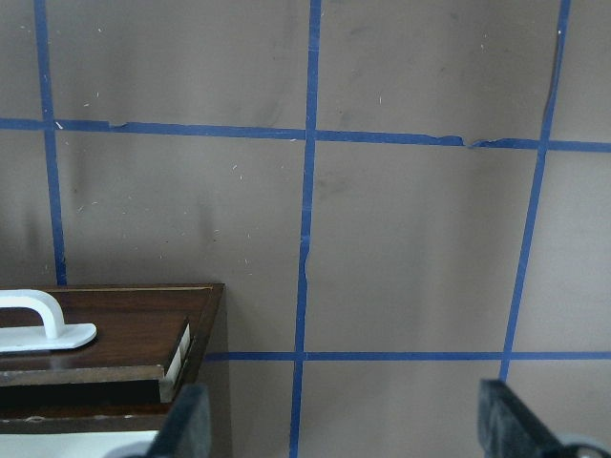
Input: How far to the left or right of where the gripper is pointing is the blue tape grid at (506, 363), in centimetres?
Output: In the left-right direction, the blue tape grid at (506, 363) is displaced from the claw by 21.5 centimetres right.
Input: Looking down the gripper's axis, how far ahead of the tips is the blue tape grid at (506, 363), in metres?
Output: The fingertips would come level with the blue tape grid at (506, 363) after a forward move of 0.340 metres.
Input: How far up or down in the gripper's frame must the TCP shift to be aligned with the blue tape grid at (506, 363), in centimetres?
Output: The up/down offset of the blue tape grid at (506, 363) from the tool axis, in the gripper's frame, is 13.0 centimetres down.
